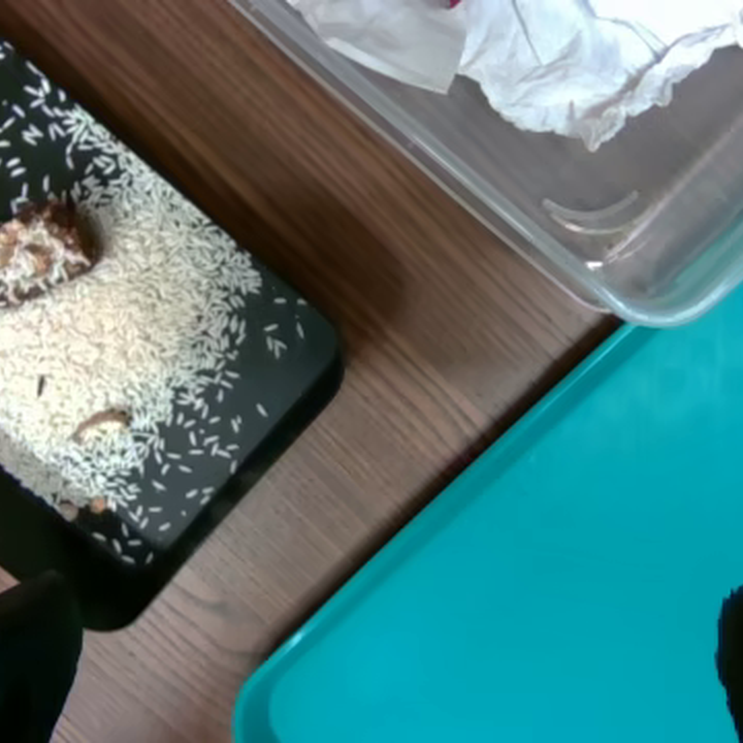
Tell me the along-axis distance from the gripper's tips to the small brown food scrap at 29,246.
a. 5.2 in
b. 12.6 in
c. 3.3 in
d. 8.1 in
d
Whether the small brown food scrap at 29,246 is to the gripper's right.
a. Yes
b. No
b
